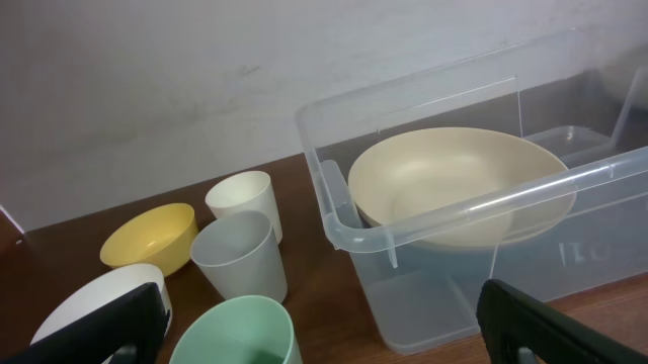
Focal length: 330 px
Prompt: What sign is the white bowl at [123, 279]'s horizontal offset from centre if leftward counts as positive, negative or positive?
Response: positive

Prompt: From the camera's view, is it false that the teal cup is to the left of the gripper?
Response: no

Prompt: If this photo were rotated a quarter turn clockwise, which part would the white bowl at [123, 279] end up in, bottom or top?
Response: top

